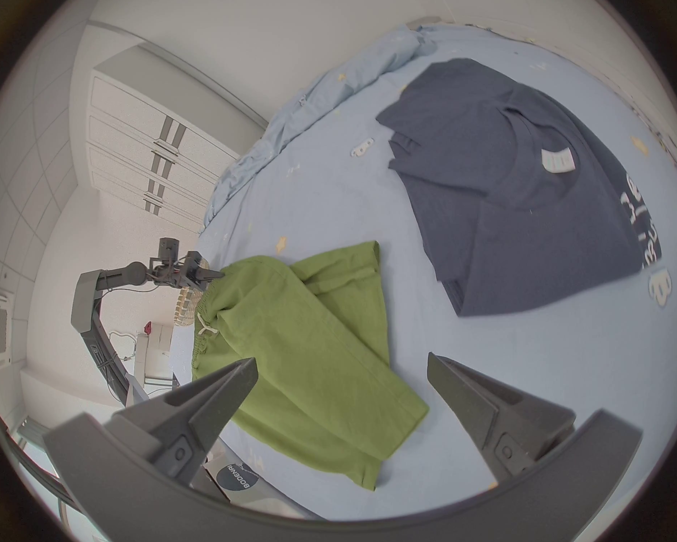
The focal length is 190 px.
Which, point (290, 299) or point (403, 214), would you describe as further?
point (290, 299)

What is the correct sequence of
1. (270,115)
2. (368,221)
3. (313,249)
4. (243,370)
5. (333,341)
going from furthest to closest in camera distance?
(270,115) > (313,249) > (368,221) > (333,341) > (243,370)

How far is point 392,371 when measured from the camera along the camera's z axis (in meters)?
0.148

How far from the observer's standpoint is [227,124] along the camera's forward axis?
1.080 meters

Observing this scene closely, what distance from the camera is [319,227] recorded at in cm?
29.4

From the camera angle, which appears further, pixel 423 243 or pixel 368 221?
pixel 368 221

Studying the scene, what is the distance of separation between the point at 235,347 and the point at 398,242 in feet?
0.976

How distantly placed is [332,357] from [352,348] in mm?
25

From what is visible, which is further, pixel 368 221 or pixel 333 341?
pixel 368 221

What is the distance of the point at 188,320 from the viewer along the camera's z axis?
487 mm

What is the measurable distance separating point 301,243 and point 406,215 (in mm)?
179

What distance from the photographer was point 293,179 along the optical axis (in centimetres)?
42.8

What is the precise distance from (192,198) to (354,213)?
80.26 inches

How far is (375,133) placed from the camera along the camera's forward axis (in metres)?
0.293

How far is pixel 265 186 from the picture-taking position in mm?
542

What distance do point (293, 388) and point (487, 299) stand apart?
0.690 ft

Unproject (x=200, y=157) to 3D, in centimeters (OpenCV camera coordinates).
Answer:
(-108.0, -88.5, 110.5)

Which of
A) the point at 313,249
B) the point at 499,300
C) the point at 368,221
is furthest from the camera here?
the point at 313,249

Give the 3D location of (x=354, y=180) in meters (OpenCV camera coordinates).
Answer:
(0.027, -0.146, 0.282)

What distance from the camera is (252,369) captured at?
0.272 ft

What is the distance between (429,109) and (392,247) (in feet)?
0.806

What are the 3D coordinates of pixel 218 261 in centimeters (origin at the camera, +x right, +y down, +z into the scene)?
(-43.4, -3.4, 60.2)

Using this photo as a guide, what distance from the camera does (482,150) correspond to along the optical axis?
14.9 cm
